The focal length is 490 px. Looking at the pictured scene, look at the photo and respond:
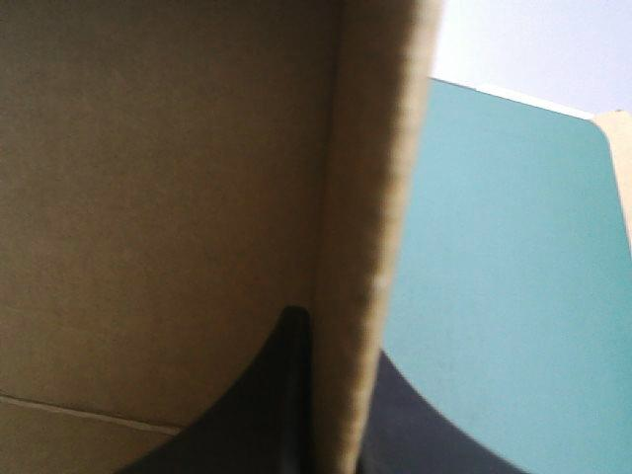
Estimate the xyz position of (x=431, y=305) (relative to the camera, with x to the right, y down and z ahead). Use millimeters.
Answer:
(107, 84, 449)

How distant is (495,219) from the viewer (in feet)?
1.667

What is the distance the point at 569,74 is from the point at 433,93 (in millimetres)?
210

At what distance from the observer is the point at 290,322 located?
10.8 centimetres

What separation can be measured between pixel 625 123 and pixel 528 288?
292mm

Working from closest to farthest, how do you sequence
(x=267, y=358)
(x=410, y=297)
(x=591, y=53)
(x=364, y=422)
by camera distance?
(x=364, y=422)
(x=267, y=358)
(x=410, y=297)
(x=591, y=53)

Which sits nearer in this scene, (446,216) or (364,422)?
(364,422)

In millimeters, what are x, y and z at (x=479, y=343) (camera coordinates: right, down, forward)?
(151, 118, 449)

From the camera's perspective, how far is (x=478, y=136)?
544 millimetres

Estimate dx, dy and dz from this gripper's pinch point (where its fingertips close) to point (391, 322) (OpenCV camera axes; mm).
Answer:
(67, 63, 309)

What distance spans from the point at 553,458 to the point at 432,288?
0.176 meters

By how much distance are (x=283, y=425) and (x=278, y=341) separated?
28 millimetres

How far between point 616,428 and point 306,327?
19.10 inches

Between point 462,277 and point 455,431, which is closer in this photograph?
point 455,431

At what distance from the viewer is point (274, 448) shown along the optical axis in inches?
2.53

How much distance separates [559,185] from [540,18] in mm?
248

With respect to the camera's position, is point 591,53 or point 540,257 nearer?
point 540,257

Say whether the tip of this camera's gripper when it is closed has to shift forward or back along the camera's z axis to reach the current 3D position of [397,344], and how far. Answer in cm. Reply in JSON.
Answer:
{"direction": "forward", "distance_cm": 30.3}

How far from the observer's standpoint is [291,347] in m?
0.096

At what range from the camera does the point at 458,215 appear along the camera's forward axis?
1.627 feet

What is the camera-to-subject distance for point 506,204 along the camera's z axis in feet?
1.705

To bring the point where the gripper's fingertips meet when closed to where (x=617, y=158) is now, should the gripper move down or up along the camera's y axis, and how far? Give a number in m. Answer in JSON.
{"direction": "up", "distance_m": 0.100}

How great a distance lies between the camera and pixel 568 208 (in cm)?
54.3

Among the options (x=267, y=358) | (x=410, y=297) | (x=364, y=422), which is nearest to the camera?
(x=364, y=422)

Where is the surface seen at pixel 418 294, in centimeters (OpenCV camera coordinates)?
(9.5, 7.4, 44.9)

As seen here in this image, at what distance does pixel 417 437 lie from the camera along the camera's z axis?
0.068m

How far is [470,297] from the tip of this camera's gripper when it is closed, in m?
0.375
